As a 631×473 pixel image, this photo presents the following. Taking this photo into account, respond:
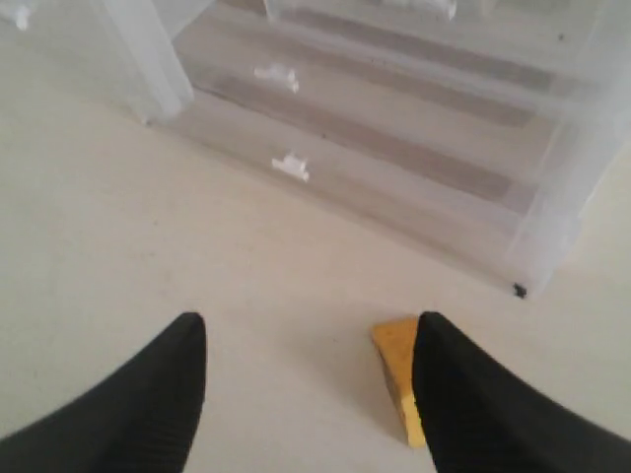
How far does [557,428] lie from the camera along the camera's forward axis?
7.1cm

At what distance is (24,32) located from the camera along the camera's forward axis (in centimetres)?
56.1

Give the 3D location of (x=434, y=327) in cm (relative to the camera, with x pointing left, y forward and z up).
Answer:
(-2.6, 10.7, -2.5)

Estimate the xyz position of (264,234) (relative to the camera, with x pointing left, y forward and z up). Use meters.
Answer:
(0.036, 0.356, -0.014)

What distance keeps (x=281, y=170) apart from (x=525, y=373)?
0.221 metres

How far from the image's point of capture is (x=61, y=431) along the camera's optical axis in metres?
0.068

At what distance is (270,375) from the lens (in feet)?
0.968

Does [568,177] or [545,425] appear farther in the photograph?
[568,177]

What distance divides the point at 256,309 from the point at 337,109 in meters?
0.187

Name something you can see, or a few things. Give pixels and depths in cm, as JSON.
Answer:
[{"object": "sponge", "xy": [399, 379], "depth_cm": 25.5}]

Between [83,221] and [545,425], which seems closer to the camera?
[545,425]

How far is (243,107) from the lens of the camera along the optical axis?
1.412 feet

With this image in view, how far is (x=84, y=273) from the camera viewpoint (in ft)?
1.172

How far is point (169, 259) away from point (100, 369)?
3.30 inches

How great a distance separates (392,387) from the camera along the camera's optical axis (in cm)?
26.4

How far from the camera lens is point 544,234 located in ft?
0.980

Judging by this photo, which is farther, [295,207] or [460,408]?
[295,207]

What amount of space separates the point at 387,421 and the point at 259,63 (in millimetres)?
335
